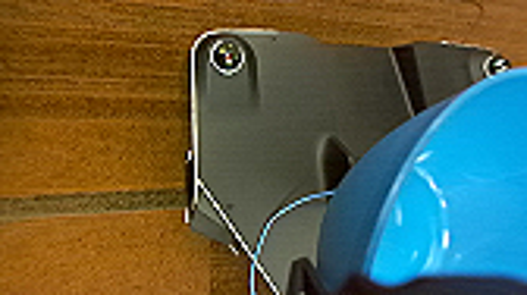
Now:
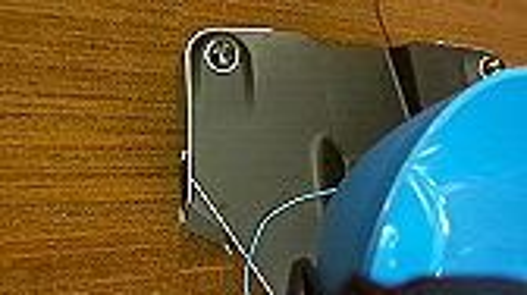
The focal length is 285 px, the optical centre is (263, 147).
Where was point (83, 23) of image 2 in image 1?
out of view
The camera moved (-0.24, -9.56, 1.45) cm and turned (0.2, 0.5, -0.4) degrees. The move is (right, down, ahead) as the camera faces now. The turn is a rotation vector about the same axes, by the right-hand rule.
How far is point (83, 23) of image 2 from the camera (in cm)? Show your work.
Match in image 1: out of view, so can't triangulate
Estimated depth ≈ 65.0 cm
